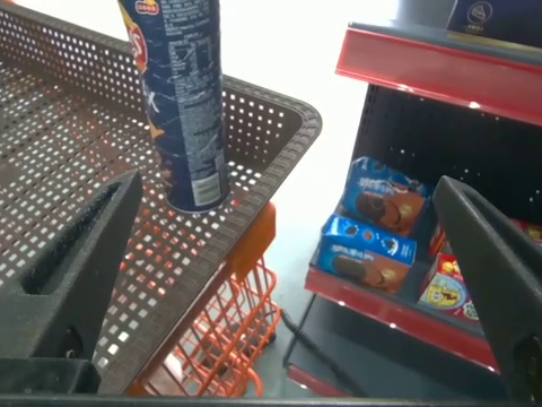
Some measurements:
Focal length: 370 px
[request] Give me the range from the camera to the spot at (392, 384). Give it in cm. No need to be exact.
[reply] 95
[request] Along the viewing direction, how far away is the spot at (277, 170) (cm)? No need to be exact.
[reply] 29
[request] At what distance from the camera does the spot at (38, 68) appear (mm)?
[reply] 495
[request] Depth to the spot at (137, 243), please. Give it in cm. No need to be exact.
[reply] 33
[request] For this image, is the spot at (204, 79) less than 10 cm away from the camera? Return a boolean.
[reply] False
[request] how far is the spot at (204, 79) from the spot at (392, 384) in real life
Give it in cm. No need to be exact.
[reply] 96
